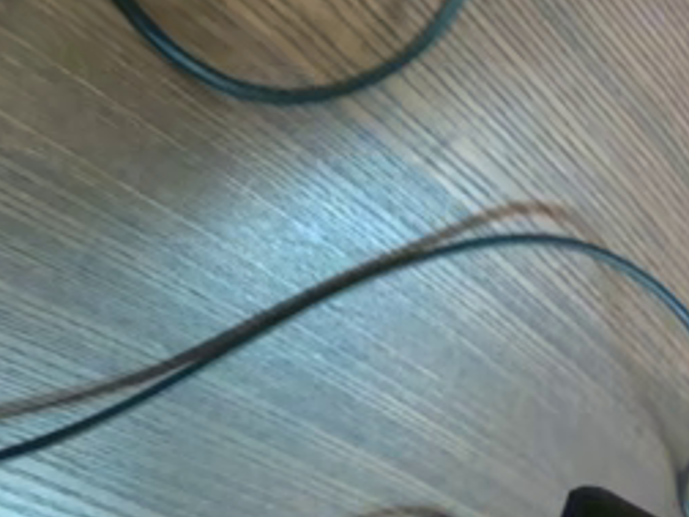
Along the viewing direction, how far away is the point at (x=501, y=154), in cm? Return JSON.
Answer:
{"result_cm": 26.8}
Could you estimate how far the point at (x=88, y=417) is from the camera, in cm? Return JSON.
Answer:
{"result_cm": 23.0}
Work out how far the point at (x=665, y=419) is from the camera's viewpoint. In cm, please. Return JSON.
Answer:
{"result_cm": 39.5}
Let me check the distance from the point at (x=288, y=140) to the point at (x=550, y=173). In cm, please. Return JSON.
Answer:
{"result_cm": 9.5}
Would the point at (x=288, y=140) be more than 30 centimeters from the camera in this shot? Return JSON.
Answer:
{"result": false}
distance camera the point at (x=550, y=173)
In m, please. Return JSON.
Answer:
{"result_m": 0.283}
